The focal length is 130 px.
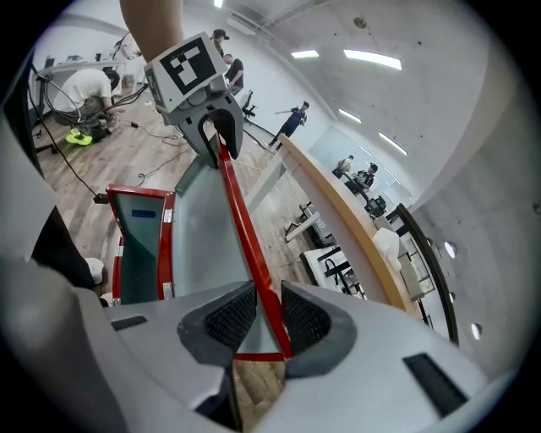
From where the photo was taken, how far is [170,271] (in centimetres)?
18.0

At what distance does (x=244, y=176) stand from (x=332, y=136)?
217.83 inches

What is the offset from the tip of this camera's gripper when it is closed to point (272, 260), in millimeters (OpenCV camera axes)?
(34, 302, 950)

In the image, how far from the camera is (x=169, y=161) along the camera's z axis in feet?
3.282

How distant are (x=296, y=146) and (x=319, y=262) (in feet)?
3.958

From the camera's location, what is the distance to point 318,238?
1515 millimetres

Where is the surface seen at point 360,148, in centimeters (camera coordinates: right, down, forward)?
(378.9, -295.1, 425.0)

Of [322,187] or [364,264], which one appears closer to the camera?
[364,264]

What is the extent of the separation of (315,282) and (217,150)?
4.469ft

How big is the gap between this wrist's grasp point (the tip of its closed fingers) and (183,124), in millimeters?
225

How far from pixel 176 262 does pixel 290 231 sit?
4.062ft

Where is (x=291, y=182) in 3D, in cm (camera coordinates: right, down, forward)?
(45.3, -77.2, 257.9)

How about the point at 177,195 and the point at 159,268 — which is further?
the point at 177,195

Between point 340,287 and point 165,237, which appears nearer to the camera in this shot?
point 165,237

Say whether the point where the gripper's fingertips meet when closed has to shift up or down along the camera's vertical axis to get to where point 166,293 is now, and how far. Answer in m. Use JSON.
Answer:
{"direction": "down", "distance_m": 0.066}

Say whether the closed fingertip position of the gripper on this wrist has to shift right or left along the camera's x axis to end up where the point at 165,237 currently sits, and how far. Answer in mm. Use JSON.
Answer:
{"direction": "left", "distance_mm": 199}

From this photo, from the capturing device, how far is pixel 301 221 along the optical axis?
1762 mm

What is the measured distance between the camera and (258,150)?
8.748ft

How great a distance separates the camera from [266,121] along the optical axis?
15.127ft

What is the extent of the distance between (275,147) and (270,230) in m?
3.765

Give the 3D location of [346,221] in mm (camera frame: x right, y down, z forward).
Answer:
(165, 4, 250)

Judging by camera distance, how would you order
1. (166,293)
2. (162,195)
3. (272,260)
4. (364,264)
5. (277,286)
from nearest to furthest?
(166,293), (364,264), (162,195), (277,286), (272,260)

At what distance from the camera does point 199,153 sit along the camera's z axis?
0.182 meters

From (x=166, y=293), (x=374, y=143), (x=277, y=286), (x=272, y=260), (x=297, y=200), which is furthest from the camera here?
(x=374, y=143)

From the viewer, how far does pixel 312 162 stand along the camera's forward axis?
32.1 centimetres

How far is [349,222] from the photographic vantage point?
245 millimetres

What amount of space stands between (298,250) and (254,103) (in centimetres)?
551.0
